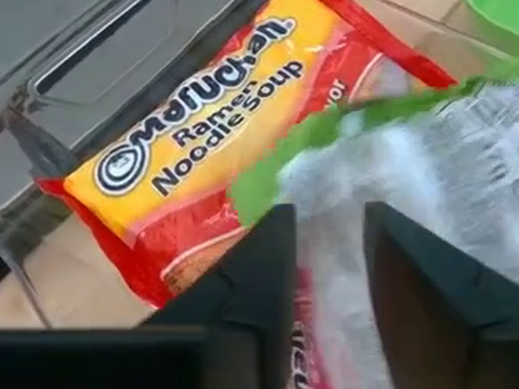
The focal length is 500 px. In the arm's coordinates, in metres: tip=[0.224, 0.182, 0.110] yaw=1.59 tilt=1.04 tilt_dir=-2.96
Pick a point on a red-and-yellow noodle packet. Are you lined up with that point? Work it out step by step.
Red-and-yellow noodle packet: pixel (315, 54)
Spot straight below the gripper: (399, 362)
Offset right in the image ~ -0.008 m
Offset up in the image ~ 0.086 m
Image right, in the arm's axes = (cos(yaw), sin(yaw)) = (cos(1.59), sin(1.59)) = (-0.019, 1.000)
Image up, in the arm's axes = (-sin(yaw), cos(yaw)) = (-1.000, -0.019)
Move = offset right * image right + offset up * image up = -0.008 * (-0.019, 1.000) + 0.086 * (-1.000, -0.019) = (-0.086, -0.010) m
New position = tip + move = (0.224, 0.182) + (-0.086, -0.010) = (0.138, 0.172) m
Distance to move = sqrt((-0.086)**2 + (-0.010)**2) = 0.087 m
Lined up (within 0.02 m)? 0.087 >= 0.02, so no
